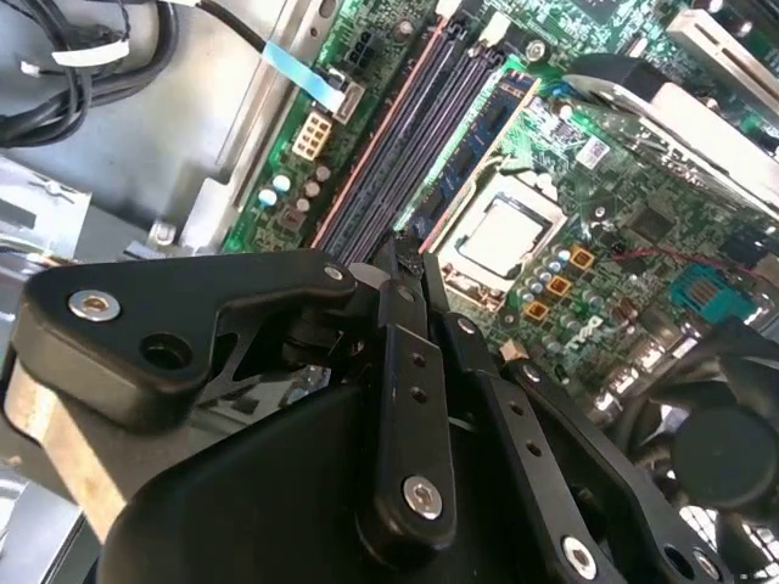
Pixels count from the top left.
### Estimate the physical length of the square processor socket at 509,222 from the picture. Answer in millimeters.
Roughly 66 mm.

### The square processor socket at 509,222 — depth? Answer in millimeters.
About 240 mm.

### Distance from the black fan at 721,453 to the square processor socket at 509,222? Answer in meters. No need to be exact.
About 0.13 m apart.

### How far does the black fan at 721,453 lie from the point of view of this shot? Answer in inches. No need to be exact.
I'd say 8 in.

